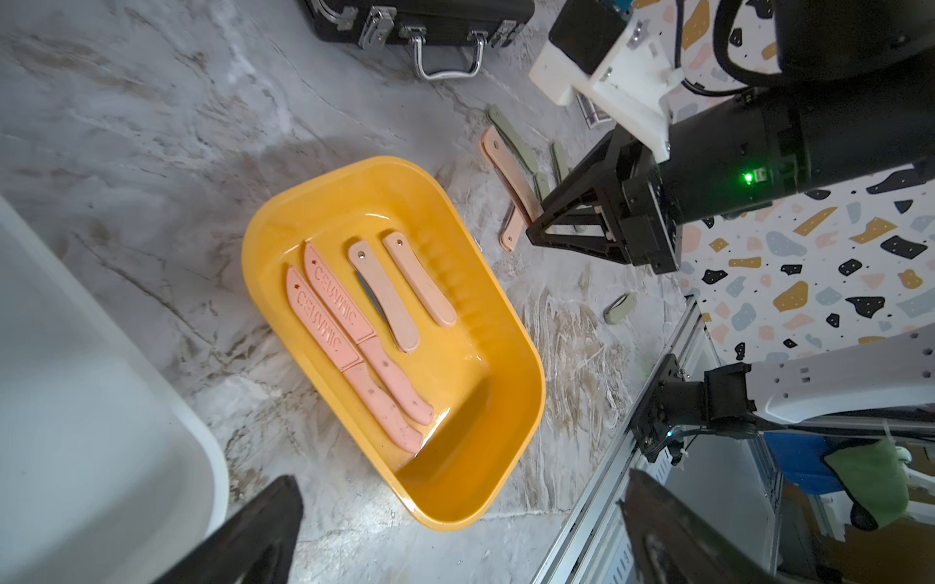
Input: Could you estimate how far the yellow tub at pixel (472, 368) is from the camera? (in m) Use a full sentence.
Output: The z-distance from the camera to the yellow tub at pixel (472, 368) is 0.332 m.
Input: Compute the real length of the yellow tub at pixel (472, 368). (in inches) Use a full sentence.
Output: The maximum extent of the yellow tub at pixel (472, 368) is roughly 9.5 in.
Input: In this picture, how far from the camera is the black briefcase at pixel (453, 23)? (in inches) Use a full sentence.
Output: The distance between the lens and the black briefcase at pixel (453, 23) is 13.8 in.
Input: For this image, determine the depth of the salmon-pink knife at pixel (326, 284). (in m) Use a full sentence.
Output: In camera coordinates, the salmon-pink knife at pixel (326, 284) has a depth of 0.256 m.
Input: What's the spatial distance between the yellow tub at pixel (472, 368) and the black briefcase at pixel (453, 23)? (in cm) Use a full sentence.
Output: The 3D distance between the yellow tub at pixel (472, 368) and the black briefcase at pixel (453, 23) comes to 34.4 cm.
